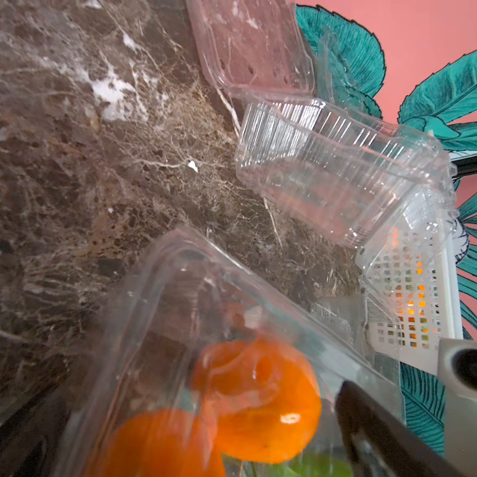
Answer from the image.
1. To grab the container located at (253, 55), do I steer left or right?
Right
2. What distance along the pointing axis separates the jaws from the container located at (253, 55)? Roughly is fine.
Approximately 24 centimeters
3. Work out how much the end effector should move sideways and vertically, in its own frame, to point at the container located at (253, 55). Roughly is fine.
Right: 5 centimeters; up: 11 centimeters
